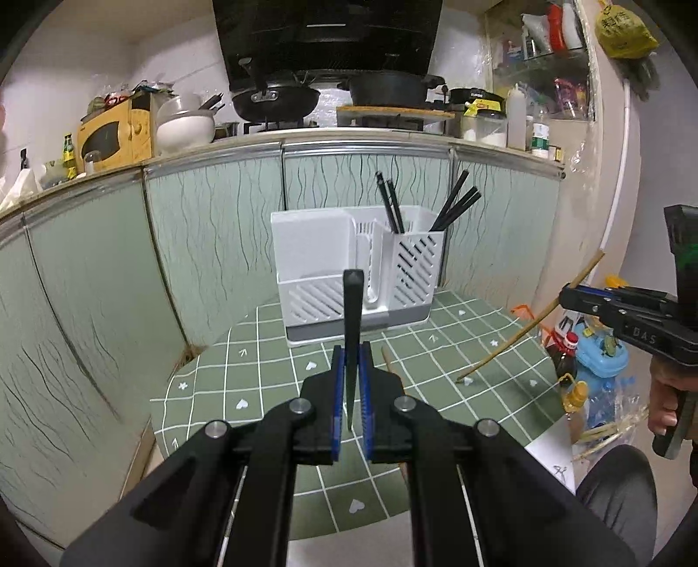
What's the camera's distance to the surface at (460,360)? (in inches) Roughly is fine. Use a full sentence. The range from the camera to the surface at (460,360) is 14 inches.
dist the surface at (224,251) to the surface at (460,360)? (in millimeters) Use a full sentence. In the real scene, the surface at (224,251) and the surface at (460,360) are separated by 678 millimeters, point to point.
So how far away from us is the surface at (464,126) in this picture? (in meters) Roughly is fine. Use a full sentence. The distance from the camera to the surface at (464,126) is 0.72 meters.
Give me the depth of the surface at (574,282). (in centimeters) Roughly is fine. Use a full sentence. Along the camera's viewing axis, the surface at (574,282) is 18 centimeters out.
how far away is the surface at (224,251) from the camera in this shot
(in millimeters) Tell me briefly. The surface at (224,251) is at a depth of 725 millimeters.
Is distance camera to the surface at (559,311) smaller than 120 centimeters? Yes.
